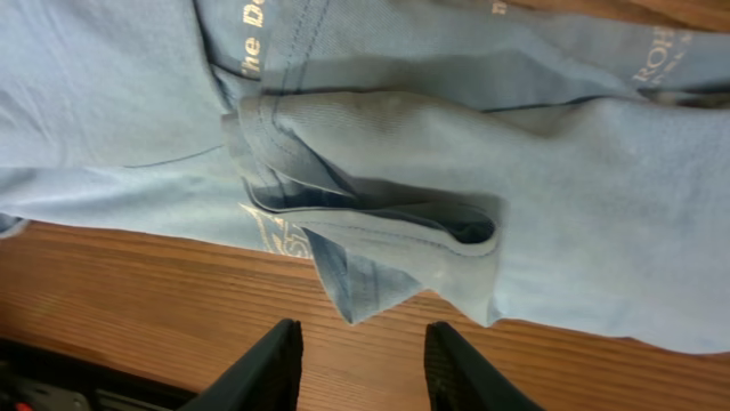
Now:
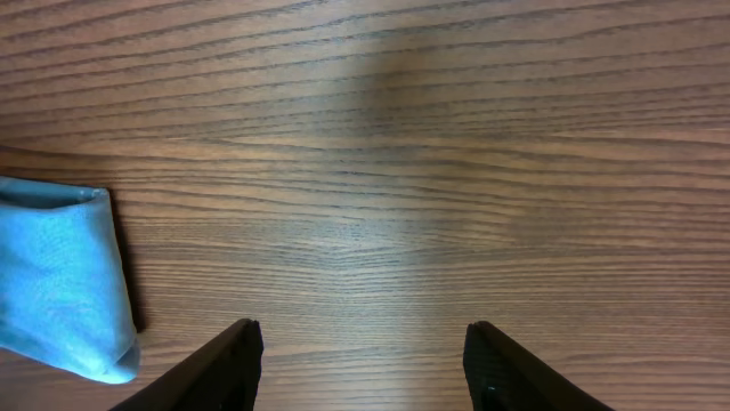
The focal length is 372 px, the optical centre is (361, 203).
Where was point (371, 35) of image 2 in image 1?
out of view
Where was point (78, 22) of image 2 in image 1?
out of view
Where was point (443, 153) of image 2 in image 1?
out of view
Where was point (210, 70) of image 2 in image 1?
out of view
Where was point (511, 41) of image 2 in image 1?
out of view
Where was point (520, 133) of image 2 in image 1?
out of view
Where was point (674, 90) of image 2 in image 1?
out of view
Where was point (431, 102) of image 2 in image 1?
out of view
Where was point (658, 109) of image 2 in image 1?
out of view
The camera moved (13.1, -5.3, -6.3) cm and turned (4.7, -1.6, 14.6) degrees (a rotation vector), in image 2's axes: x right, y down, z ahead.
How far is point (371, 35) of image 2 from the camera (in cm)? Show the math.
Match in image 1: out of view, so can't triangulate
Depth by eye ≈ 17.9 cm
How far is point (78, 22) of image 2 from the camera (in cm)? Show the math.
Match in image 1: out of view, so can't triangulate
Depth by eye ≈ 18.5 cm
